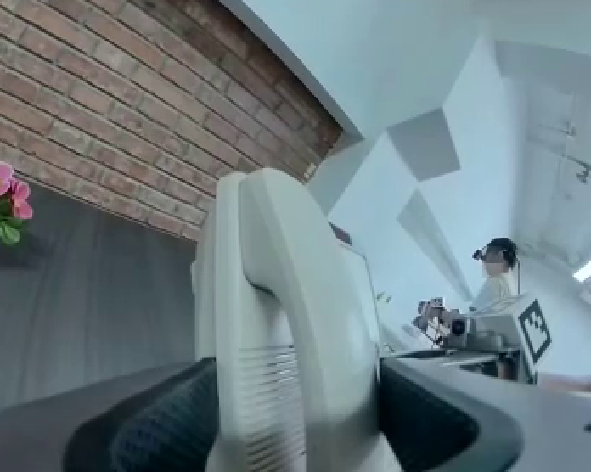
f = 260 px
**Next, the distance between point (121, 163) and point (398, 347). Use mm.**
Estimated: 1511 mm.

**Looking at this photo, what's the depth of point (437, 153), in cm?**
About 93.9 cm from the camera.

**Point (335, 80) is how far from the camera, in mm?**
Looks like 727 mm.

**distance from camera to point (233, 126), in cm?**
Point (233, 126) sits about 76.2 cm away.

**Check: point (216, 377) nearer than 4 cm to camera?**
No.

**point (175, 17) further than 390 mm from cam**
Yes.

